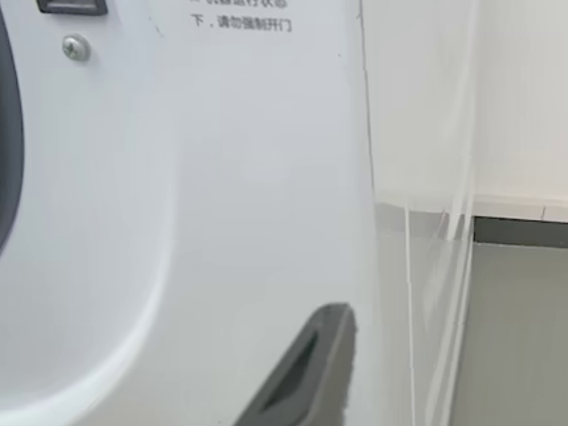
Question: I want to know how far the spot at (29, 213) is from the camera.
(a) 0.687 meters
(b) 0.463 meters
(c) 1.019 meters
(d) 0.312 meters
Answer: (d)

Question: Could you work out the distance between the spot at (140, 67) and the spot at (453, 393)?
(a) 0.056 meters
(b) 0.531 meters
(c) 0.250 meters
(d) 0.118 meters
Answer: (b)

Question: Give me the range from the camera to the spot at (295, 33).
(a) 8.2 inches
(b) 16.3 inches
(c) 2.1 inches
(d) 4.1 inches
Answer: (a)

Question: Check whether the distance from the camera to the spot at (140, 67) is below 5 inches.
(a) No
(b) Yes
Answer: (a)

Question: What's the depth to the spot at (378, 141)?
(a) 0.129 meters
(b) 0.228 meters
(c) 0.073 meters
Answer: (b)

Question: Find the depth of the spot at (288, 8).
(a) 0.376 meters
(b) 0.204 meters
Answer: (b)

